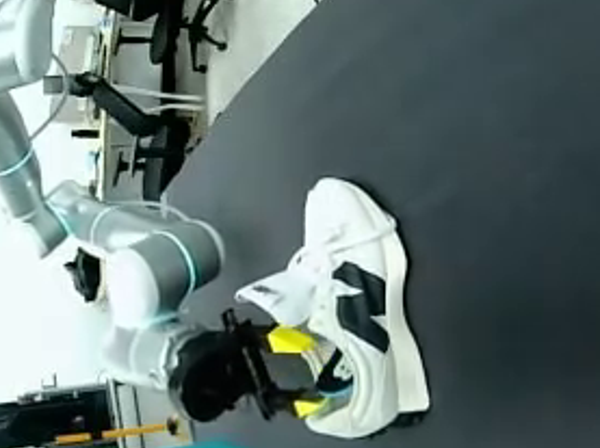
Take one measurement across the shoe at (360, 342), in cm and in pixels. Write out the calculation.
True size ≈ 21.4 cm
Edges: (305, 238), (399, 413)
Size in pixels = √((399 - 305)² + (413 - 238)²) = 199 px
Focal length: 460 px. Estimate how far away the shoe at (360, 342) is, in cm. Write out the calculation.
Distance from the camera = focal length · true size / size in pixels = 460 · 21.4 / 199 = 49.5 cm
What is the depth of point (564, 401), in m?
0.331
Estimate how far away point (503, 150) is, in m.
0.372
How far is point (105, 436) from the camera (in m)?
2.428
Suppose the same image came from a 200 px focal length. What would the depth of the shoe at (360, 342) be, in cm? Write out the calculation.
Distance from the camera = focal length · true size / size in pixels = 200 · 21.4 / 199 = 21.5 cm
